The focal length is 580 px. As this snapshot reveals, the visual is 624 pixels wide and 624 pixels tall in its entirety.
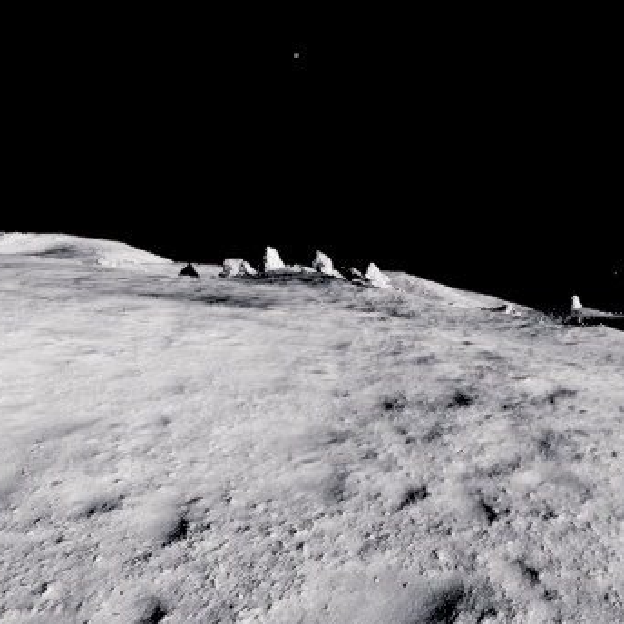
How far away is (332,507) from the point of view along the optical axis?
25.1 feet

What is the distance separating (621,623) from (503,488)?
9.72 ft

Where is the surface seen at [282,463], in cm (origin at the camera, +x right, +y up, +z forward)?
(-40, -229, 875)

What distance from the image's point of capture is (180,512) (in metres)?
7.25

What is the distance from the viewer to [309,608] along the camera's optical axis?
574cm

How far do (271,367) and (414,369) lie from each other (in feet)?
14.1

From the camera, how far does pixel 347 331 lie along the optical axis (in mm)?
19027

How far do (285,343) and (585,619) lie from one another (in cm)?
1019

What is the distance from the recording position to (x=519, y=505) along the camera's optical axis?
8.16 metres

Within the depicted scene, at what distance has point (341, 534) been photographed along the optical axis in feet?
23.1

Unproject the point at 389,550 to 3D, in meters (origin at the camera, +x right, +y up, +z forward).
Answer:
(0.94, -2.85, 6.78)

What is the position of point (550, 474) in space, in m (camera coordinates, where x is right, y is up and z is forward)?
(4.03, -2.76, 9.32)

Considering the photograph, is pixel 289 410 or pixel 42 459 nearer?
pixel 42 459

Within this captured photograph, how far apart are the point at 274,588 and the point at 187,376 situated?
619 cm

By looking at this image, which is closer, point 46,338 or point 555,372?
point 46,338

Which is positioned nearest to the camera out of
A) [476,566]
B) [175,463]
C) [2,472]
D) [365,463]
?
[476,566]

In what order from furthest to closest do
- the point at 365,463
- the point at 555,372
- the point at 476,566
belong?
the point at 555,372 > the point at 365,463 > the point at 476,566

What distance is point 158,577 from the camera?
6.06 meters

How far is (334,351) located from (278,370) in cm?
301

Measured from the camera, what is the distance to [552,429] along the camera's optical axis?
11.7 metres

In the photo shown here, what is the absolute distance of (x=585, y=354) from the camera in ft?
80.5

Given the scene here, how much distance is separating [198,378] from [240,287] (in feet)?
71.5

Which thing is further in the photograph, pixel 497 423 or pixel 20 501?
pixel 497 423
